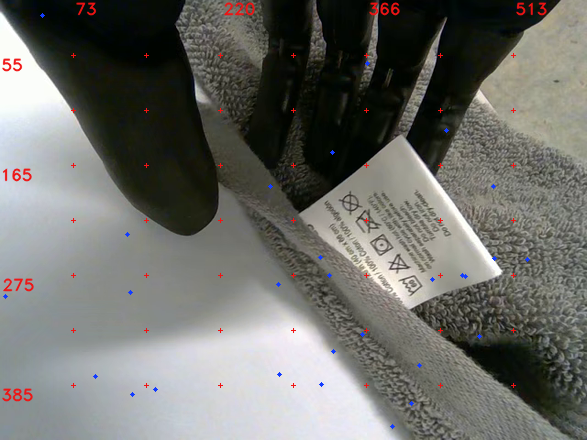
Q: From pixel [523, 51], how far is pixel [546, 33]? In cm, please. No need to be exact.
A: 4 centimeters
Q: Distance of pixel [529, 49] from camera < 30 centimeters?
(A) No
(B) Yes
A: (A) No
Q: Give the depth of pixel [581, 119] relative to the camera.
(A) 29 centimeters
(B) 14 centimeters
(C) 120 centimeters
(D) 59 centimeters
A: (D) 59 centimeters
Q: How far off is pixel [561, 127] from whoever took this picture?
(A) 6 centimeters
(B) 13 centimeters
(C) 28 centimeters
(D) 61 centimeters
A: (D) 61 centimeters
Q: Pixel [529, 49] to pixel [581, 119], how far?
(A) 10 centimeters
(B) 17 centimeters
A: (B) 17 centimeters
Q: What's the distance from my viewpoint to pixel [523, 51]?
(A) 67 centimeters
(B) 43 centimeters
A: (A) 67 centimeters
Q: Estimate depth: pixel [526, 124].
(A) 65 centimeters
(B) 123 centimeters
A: (A) 65 centimeters
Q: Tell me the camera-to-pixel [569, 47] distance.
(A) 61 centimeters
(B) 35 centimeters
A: (A) 61 centimeters
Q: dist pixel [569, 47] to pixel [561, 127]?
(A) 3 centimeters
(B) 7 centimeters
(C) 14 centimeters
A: (C) 14 centimeters
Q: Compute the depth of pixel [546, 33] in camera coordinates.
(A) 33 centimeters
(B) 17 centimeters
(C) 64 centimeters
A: (C) 64 centimeters
